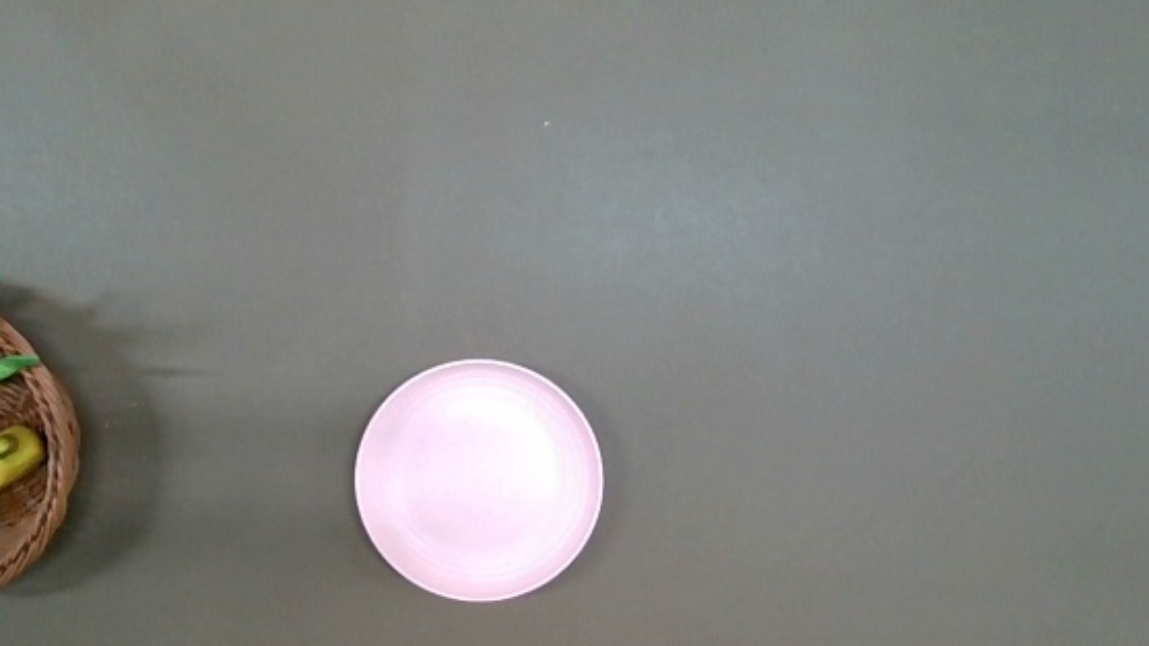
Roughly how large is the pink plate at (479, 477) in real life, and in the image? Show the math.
True size ≈ 19.7 cm
Edge pixels: (355, 480), (603, 480)
Size in pixels = 603 - 355 = 248 px
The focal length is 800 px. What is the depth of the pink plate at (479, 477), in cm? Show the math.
Distance = focal length · true size / size in pixels = 800 · 19.7 / 248 = 63.5 cm
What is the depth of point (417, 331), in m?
0.637
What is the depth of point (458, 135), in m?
0.616
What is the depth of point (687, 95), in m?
0.616
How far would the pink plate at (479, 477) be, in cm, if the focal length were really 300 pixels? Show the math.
Distance = focal length · true size / size in pixels = 300 · 19.7 / 248 = 23.8 cm
